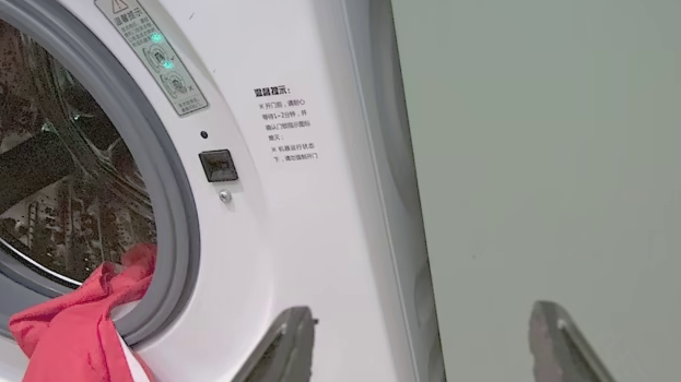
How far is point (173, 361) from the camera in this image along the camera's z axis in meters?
0.500

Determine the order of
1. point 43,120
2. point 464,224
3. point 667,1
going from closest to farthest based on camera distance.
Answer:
point 667,1
point 464,224
point 43,120

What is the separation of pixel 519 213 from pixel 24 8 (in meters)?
0.339

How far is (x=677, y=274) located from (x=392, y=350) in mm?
210

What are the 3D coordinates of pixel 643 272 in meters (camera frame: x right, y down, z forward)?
(0.197, 0.053, 0.321)

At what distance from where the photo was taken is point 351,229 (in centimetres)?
35.9

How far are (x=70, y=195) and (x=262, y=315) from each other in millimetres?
491

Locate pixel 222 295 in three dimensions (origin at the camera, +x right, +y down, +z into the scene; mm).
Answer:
(-94, 86, 445)

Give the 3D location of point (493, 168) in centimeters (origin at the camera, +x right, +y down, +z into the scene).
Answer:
(9.3, -1.3, 31.6)

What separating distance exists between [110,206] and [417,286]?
596 millimetres

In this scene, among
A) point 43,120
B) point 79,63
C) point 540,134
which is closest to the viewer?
point 540,134

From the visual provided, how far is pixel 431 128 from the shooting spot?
31.7 cm

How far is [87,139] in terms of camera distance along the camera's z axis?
33.75 inches

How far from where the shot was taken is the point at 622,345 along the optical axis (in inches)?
13.77

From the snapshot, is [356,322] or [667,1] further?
[356,322]

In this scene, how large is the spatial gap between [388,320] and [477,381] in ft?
0.290

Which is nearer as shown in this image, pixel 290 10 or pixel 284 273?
pixel 290 10

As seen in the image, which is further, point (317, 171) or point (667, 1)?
point (317, 171)

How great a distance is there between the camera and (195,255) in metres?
0.437

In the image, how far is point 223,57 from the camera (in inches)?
12.91

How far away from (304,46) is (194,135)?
4.49 inches

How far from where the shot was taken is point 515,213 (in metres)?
0.326

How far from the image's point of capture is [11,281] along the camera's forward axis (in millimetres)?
579
